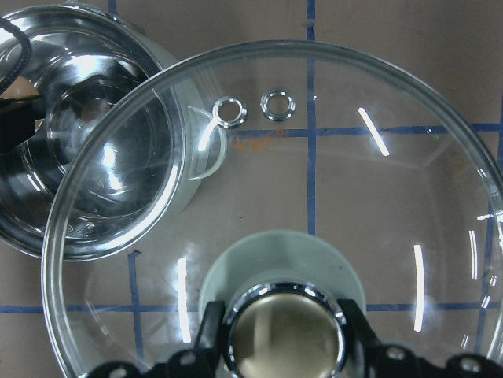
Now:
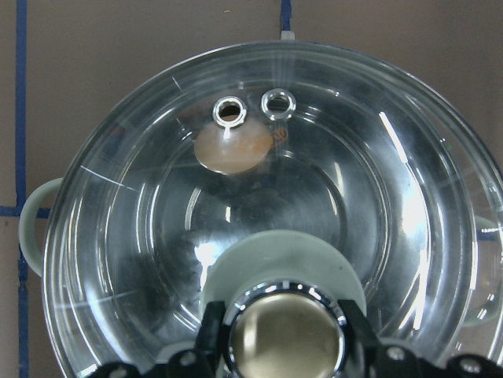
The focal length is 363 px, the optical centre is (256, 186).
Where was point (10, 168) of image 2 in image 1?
out of view
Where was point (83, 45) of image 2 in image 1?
out of view
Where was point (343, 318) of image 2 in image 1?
moved
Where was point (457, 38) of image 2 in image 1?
out of view
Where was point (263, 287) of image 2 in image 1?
moved
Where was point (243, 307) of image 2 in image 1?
moved
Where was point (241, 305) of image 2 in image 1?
moved
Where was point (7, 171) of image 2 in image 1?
out of view
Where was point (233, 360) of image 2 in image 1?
moved
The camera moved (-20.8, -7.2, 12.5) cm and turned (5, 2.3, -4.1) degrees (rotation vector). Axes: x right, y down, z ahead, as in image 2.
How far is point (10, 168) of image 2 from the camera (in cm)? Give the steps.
Same point in image 1: out of view, so can't triangulate
Depth by eye: about 34.3 cm
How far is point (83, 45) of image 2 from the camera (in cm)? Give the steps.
Same point in image 1: out of view, so can't triangulate
Depth by eye: about 33.4 cm
